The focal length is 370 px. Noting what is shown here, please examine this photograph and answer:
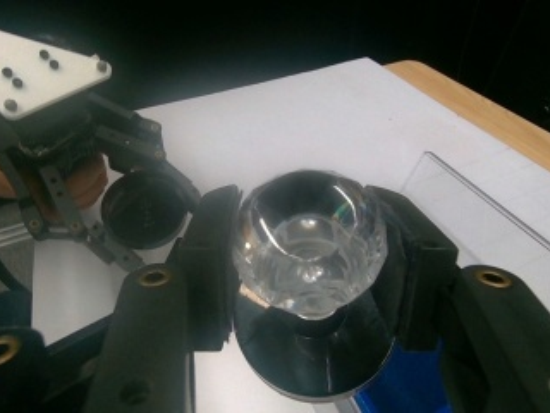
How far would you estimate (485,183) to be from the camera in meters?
0.380

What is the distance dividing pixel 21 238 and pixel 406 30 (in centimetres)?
146.1

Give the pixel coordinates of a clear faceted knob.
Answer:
(308, 236)

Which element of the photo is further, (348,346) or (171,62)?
(171,62)

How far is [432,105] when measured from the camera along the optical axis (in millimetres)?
492

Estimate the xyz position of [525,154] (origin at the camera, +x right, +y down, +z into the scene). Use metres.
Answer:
(0.292, -0.061, 0.437)

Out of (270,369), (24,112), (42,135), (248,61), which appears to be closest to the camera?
(270,369)

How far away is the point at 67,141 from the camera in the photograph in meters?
0.236

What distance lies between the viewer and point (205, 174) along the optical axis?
393 mm

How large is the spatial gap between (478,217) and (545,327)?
8.03 inches

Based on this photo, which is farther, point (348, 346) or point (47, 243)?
point (47, 243)

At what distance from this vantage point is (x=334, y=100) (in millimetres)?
500

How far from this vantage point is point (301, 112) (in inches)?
18.88

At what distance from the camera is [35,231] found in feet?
0.716

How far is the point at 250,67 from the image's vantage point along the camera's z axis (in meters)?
1.120

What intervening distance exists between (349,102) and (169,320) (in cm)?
47.9

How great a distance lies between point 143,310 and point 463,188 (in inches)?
9.26

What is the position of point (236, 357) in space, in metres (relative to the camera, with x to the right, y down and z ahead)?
(-0.026, 0.102, 0.253)
